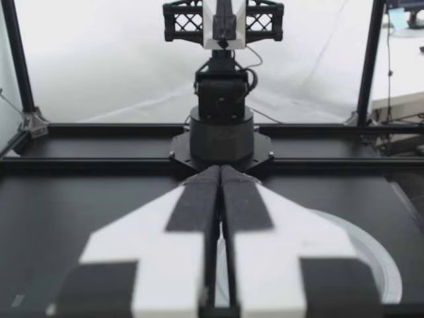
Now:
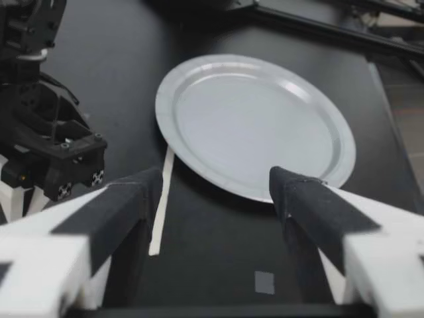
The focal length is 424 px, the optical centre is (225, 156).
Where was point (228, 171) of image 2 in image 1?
out of view
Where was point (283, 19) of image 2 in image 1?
[299, 163]
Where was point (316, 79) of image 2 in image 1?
[343, 210]
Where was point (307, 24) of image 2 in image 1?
[322, 162]
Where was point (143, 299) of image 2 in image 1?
out of view
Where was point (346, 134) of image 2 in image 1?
[385, 257]
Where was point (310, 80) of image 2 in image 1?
[337, 212]
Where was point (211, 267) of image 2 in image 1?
out of view
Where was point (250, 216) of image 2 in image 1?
out of view
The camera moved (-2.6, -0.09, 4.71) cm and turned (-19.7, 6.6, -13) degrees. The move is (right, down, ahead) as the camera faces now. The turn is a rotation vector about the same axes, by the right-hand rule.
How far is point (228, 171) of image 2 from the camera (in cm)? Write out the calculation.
Match in image 1: out of view, so can't triangulate
Estimated depth ≈ 47.6 cm
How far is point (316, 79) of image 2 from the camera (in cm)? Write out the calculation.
Match in image 1: (343, 210)
Lens distortion: small
Without the rotation = (343, 210) rotated by (19.7, -6.6, 13) degrees = (294, 84)
Disparity in x = 294 − 316 = -22 px
Pixels from centre = 294 − 225 = 69 px
Depth = (focal length × move right − pixels from centre × move ahead) ÷ disparity = (424 × (-2.6) − 69 × 4.71) ÷ (-22) = (-1102.4 − 324.99) ÷ (-22) = -1427.39 ÷ (-22) = 64.9 cm
